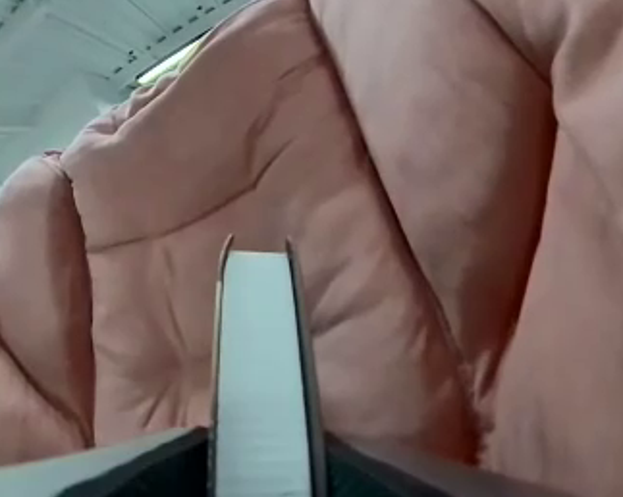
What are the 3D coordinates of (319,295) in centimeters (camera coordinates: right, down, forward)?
(0.6, 3.2, 19.8)

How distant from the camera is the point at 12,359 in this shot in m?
0.212

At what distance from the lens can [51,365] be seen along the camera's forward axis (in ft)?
0.754

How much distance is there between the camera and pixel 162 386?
0.236 m

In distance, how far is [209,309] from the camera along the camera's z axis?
0.245 metres

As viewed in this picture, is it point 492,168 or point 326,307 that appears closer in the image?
point 492,168

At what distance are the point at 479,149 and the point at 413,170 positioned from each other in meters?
0.041

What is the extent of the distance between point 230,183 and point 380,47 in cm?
16.6

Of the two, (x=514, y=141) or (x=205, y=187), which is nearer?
(x=514, y=141)

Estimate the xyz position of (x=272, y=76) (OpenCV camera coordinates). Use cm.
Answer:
(-3.0, -15.6, 24.6)

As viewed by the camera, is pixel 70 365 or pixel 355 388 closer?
pixel 355 388

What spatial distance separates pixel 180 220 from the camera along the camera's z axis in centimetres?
27.7

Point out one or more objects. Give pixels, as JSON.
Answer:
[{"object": "padded pink backrest", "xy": [569, 180]}]

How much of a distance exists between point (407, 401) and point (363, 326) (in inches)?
2.04

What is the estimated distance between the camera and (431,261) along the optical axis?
163 millimetres

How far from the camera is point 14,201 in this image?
0.282 meters

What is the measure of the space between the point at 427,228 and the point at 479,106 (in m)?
0.067

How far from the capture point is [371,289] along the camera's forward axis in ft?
0.606
